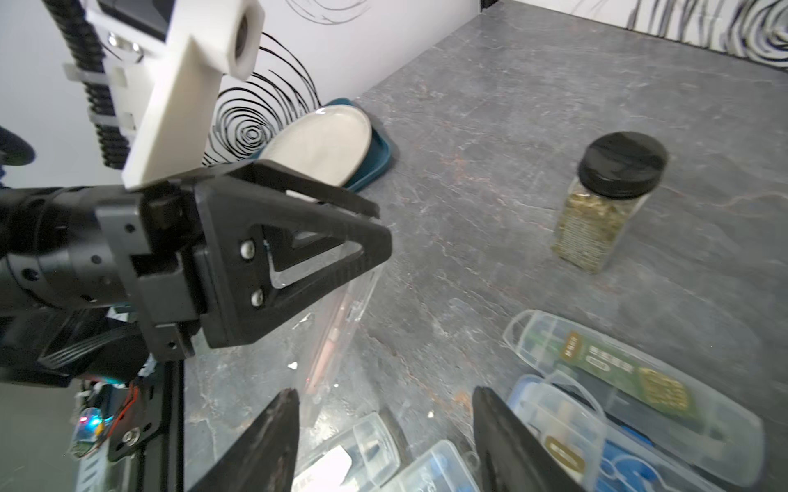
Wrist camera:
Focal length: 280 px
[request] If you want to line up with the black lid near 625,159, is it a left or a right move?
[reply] right
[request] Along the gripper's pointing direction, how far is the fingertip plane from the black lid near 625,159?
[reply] 109 millimetres
